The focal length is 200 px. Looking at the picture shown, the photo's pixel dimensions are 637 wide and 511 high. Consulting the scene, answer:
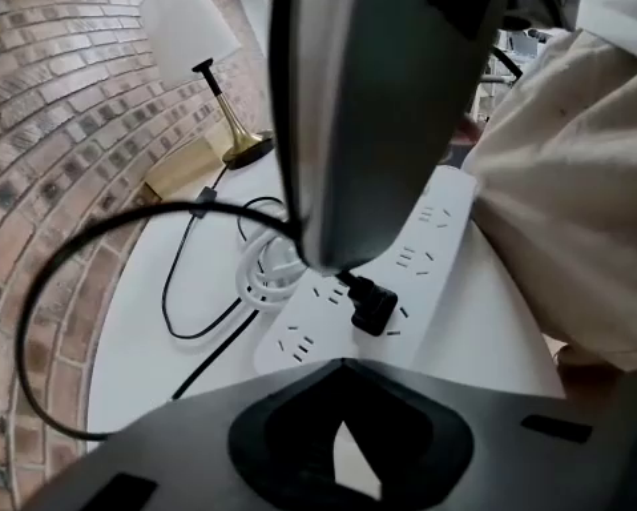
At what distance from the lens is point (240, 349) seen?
165mm

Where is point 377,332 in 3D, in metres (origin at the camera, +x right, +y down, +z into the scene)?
(0.036, 0.049, 0.118)

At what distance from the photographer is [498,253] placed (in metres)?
0.14

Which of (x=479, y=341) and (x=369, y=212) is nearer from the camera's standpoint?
(x=369, y=212)

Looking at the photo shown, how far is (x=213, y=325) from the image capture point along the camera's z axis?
0.18 meters

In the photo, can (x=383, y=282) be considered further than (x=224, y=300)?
No

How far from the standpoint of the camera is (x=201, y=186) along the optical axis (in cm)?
43.0

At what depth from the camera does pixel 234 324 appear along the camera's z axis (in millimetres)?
182

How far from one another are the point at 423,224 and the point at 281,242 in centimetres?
11.2

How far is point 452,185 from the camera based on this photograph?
15.2cm

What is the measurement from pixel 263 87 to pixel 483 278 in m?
2.83

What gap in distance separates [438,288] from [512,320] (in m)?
0.07

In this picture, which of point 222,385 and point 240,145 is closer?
point 222,385

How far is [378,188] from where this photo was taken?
0.04 metres

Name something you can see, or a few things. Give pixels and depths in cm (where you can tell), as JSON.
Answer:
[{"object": "table", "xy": [144, 370]}, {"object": "lamp", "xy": [192, 25]}, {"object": "black plug", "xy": [370, 306], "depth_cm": 11.3}]

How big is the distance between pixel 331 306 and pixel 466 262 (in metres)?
0.12

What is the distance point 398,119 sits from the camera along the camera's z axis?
0.086 ft

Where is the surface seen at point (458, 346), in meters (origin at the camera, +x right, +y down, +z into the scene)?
(0.094, 0.063, 0.110)
